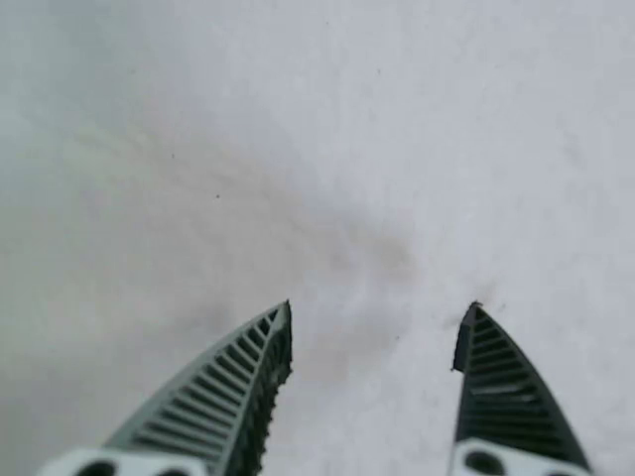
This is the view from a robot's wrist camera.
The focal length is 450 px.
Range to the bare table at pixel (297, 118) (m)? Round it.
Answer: about 0.14 m
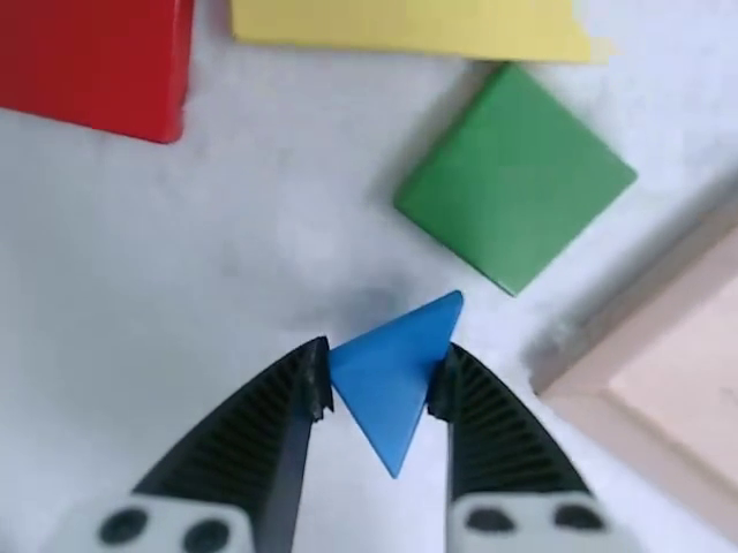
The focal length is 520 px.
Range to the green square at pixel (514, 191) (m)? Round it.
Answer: about 0.11 m
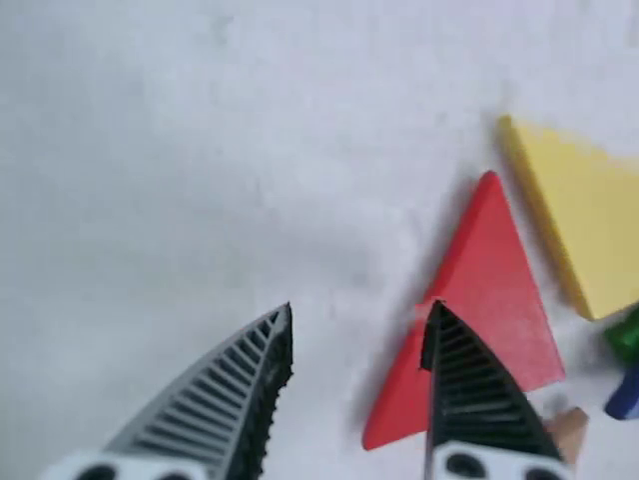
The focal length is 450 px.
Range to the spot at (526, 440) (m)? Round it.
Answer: about 0.08 m
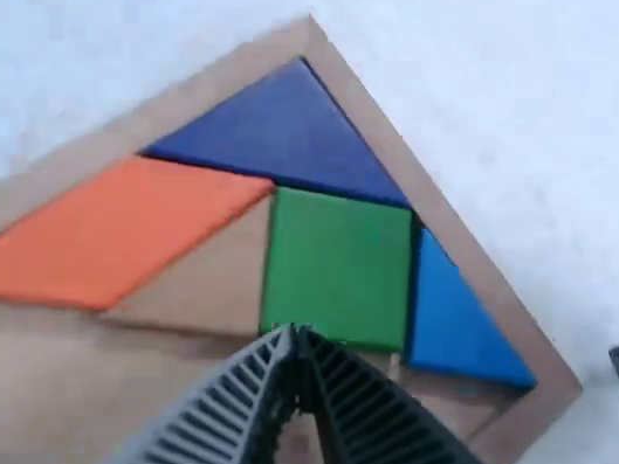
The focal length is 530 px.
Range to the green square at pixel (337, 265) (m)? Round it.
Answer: about 0.14 m
